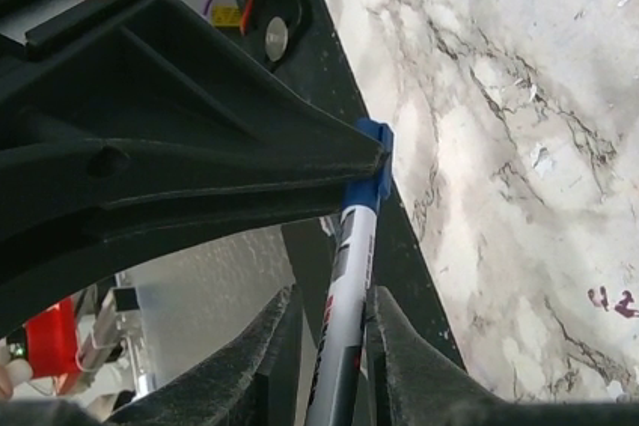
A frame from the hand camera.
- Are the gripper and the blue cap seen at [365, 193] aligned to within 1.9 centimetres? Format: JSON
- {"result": true}
